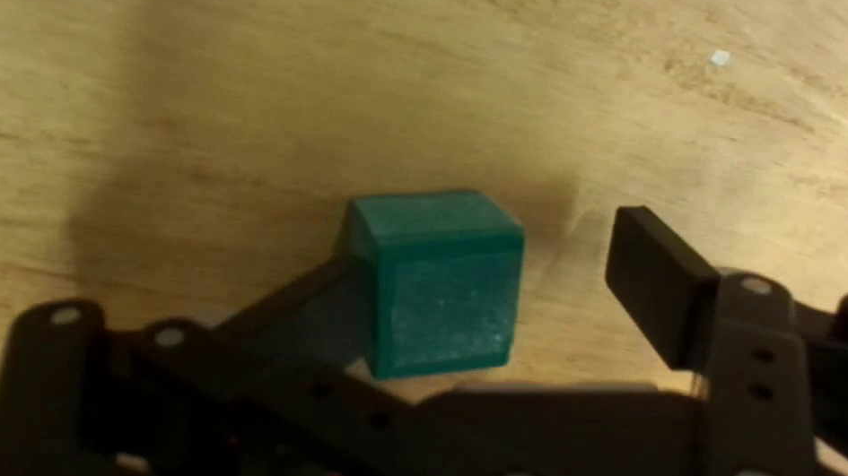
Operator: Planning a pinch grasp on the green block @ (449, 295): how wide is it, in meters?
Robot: approximately 0.034 meters
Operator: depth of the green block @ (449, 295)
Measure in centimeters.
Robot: approximately 13.8 centimeters
